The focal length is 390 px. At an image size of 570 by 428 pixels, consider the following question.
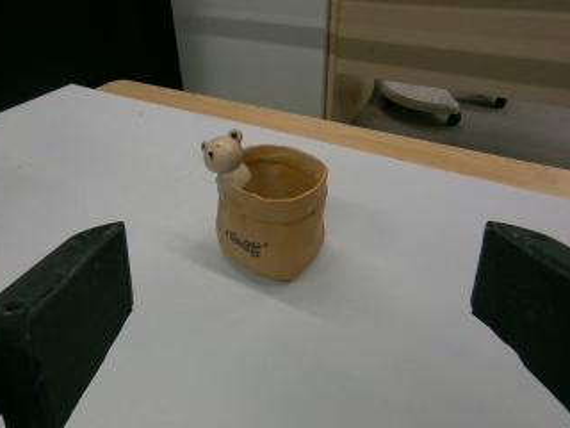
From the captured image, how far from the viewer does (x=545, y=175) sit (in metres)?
0.431

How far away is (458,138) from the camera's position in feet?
5.686

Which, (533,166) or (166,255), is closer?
(166,255)

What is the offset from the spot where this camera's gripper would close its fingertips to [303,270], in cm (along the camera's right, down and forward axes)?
(1.1, 3.7, 18.6)

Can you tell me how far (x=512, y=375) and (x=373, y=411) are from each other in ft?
0.285

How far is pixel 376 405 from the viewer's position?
0.713 feet

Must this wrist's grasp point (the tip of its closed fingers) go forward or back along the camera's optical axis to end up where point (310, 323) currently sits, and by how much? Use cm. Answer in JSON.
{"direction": "forward", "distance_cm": 14.7}

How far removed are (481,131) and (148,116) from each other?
1677 millimetres

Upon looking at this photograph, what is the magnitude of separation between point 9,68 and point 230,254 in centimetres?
113.6

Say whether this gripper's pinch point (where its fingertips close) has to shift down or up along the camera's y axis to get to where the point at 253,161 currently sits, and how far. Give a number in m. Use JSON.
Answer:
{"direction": "up", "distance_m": 0.047}

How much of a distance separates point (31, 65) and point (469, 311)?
1300 mm

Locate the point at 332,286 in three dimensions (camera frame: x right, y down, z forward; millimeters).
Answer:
(34, 53, 286)

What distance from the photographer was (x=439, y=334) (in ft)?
0.832

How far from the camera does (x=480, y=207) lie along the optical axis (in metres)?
0.360

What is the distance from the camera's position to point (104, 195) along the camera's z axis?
1.251 ft

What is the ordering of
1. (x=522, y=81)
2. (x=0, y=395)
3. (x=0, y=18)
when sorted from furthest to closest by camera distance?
(x=522, y=81) → (x=0, y=18) → (x=0, y=395)

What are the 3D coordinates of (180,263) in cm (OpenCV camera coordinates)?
(-8.3, 3.9, 30.6)

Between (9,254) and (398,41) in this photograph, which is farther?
(398,41)

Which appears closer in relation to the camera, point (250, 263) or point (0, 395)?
point (0, 395)

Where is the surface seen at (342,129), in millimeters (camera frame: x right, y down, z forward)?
(77, -114, 527)

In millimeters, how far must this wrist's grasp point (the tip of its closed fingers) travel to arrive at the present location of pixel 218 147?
151

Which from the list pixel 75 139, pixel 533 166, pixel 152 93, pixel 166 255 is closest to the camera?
pixel 166 255

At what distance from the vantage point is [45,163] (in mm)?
434

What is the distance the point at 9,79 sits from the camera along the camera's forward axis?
1051 millimetres

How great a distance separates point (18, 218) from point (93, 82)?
3.700 ft

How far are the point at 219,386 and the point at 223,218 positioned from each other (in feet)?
0.370

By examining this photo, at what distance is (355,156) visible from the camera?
1.428ft
